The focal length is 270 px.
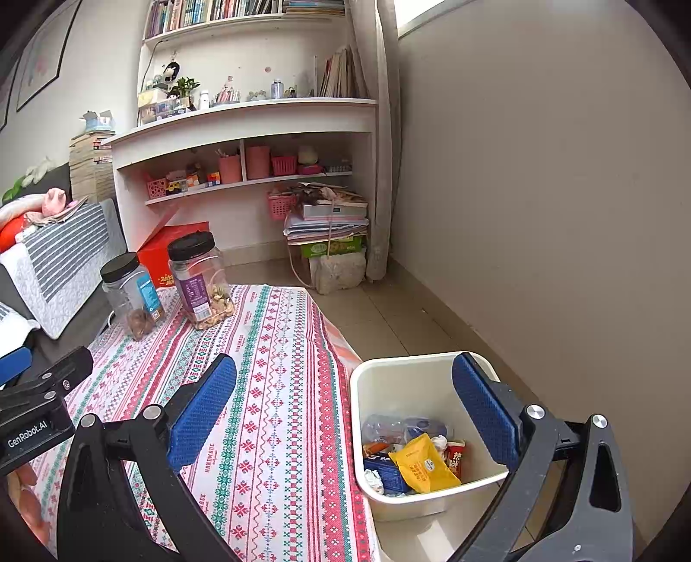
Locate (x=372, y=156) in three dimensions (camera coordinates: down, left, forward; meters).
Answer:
(-0.464, -0.097, 0.902)

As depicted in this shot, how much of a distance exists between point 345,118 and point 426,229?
0.488m

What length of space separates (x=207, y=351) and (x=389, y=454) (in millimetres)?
358

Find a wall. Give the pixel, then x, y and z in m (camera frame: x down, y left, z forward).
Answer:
(539, 216), at (-0.140, -0.412, 0.445)

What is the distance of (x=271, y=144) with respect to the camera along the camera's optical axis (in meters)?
1.069

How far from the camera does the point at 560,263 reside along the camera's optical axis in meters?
0.409

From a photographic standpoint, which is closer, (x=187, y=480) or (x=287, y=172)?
(x=187, y=480)

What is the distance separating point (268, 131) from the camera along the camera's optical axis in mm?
760

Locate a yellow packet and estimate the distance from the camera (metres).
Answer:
[421,464], 0.346 metres

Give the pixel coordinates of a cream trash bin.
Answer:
(358, 414)

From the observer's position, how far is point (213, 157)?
1014 mm

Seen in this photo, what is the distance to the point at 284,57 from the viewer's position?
932mm

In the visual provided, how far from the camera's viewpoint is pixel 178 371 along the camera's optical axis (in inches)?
14.16

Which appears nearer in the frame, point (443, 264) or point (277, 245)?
point (443, 264)

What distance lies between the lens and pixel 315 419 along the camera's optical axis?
0.303 m

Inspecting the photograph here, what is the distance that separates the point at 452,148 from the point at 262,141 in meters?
0.817

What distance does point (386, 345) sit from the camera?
809 mm

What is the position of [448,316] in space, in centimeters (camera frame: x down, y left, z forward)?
(11.2, -33.4, 81.8)

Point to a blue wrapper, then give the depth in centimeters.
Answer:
(386, 473), 37.9 centimeters

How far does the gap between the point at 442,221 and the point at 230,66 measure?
1215 millimetres

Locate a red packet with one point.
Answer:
(454,458)

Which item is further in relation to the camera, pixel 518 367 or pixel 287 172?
pixel 287 172
